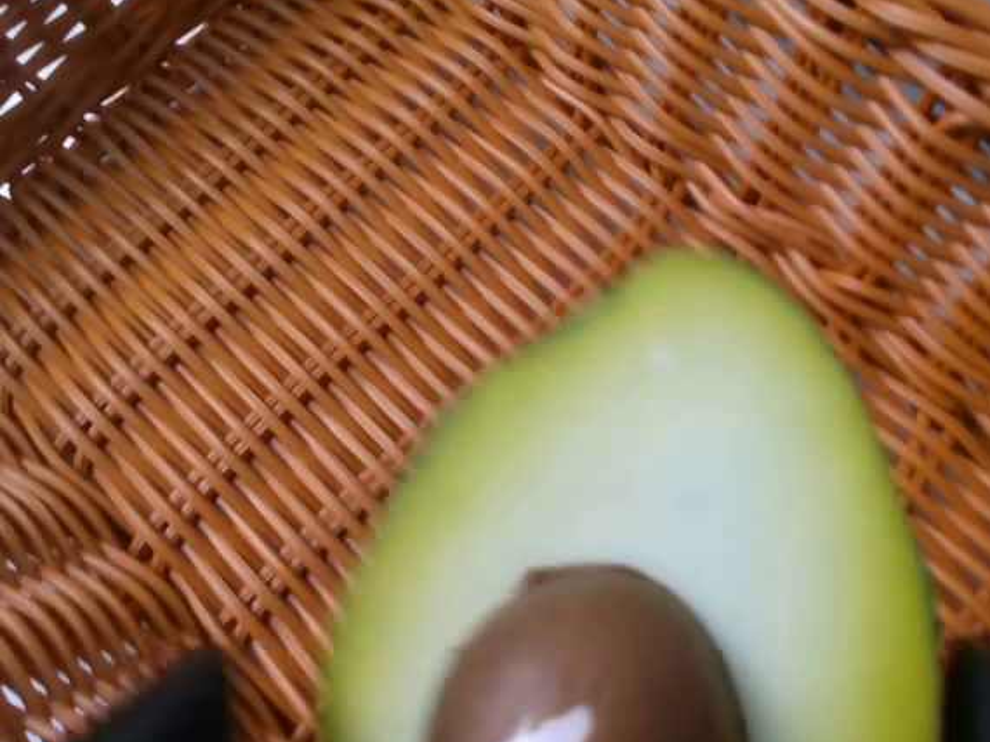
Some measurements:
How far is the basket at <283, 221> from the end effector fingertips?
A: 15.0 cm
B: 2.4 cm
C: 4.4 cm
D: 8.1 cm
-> A
